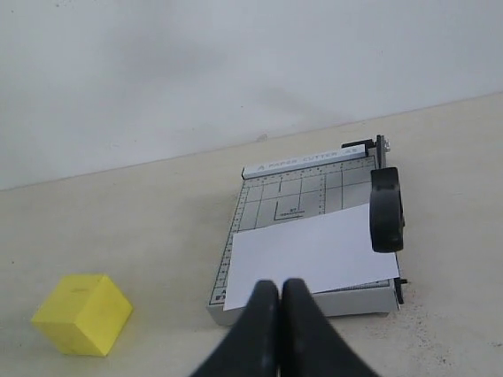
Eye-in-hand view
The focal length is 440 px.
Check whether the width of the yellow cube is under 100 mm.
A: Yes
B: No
A

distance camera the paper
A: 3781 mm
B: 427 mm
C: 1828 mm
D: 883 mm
B

